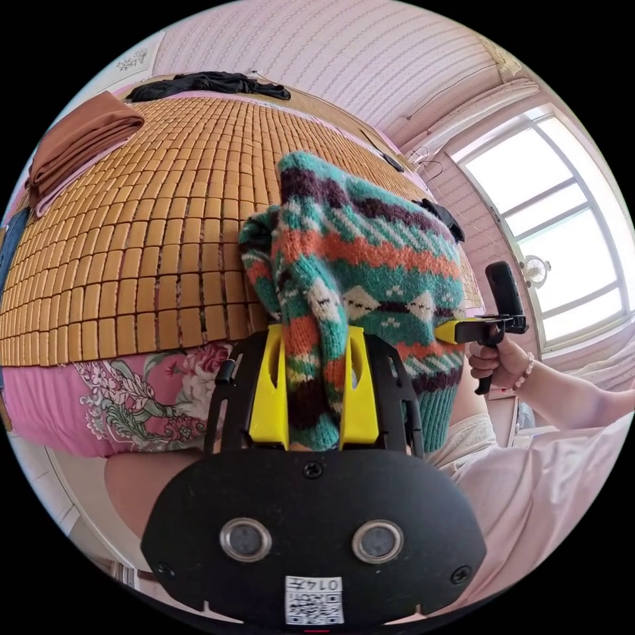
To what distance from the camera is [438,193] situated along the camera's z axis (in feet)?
5.193

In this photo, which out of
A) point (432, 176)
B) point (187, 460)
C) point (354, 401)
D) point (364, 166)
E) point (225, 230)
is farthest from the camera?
point (432, 176)

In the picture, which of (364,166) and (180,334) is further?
(364,166)

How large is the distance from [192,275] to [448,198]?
8.154 ft

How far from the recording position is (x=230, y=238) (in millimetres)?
226

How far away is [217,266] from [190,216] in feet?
0.318

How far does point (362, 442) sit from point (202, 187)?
1.228 feet

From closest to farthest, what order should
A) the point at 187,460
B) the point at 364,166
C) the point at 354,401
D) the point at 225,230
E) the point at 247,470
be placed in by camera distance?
the point at 247,470, the point at 354,401, the point at 187,460, the point at 225,230, the point at 364,166

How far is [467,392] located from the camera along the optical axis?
0.370m

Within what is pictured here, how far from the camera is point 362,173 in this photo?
0.557 meters

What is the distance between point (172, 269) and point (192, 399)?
15.6 centimetres

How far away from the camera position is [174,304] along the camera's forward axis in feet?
0.576

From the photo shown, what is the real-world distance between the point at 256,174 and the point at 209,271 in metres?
0.242

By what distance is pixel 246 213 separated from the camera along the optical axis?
0.817 ft

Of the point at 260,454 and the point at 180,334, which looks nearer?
the point at 260,454

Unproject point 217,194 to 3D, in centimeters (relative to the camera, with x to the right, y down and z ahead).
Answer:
(-16.4, -20.6, 23.0)

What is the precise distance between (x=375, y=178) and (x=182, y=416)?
36.05 inches

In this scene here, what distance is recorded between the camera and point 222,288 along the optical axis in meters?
0.207

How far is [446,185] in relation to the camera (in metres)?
1.477

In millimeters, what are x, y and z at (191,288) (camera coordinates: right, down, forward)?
(-152, -41, 188)

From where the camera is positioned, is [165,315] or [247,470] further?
[165,315]

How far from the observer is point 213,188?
23.0cm

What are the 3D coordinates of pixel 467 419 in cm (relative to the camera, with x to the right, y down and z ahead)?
(36.3, 23.4, 33.4)
